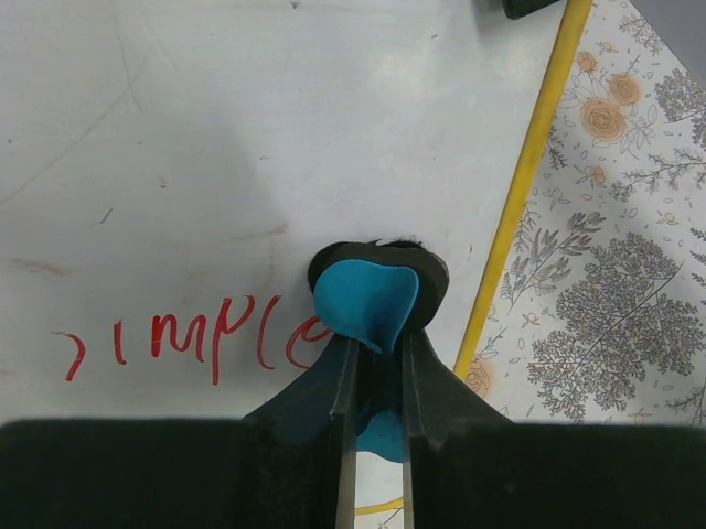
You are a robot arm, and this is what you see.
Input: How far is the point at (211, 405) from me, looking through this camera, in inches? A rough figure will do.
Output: It's roughly 7 inches from the lens.
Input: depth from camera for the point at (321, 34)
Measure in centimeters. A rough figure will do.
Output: Somewhere near 10 centimeters.
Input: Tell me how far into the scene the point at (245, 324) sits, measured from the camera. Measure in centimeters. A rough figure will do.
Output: Maybe 15 centimeters.
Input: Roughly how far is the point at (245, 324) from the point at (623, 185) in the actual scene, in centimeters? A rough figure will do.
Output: Straight line: 32 centimeters.
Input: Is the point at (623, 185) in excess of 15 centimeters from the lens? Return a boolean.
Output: True
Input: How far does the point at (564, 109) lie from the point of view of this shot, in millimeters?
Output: Roughly 362 millimeters.
